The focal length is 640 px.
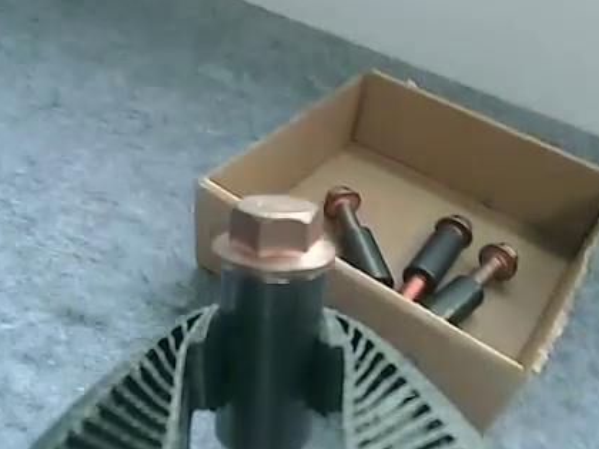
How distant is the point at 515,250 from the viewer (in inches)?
13.54

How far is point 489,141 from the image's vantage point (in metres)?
0.35

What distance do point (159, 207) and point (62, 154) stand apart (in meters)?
0.07

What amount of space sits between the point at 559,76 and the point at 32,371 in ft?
1.23

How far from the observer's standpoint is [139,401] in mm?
96

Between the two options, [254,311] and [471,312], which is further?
[471,312]

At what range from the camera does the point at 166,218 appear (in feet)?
1.08

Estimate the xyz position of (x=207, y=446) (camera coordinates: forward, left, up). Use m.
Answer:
(0.244, 0.034, -0.083)

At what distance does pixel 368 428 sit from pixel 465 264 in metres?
0.25

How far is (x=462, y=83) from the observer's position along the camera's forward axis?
479 mm

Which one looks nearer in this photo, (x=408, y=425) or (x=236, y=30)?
(x=408, y=425)

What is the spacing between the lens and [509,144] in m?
0.34

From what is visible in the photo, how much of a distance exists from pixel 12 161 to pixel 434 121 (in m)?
0.23

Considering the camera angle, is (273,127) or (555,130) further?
(555,130)

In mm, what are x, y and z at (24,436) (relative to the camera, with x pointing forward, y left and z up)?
(238, 99, -77)

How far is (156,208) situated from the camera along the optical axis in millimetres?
335

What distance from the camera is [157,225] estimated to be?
0.33m
